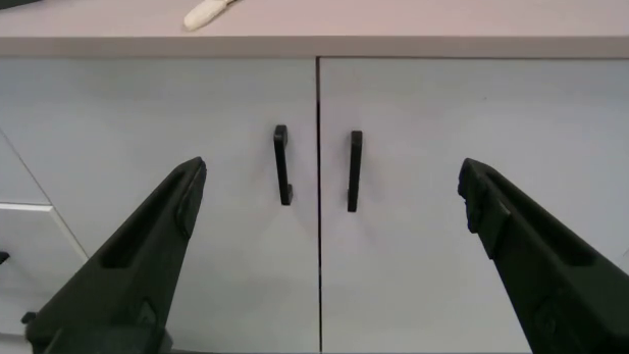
[request] Tell me the distance from the viewpoint to the point at (213,57).
[reply] 306mm.
[request] Estimate how far from the lens the point at (484,277) is.
[reply] 492mm.
[request] Would you say the point at (363,246) sits under 330mm away from the camera? Return a boolean.
[reply] False
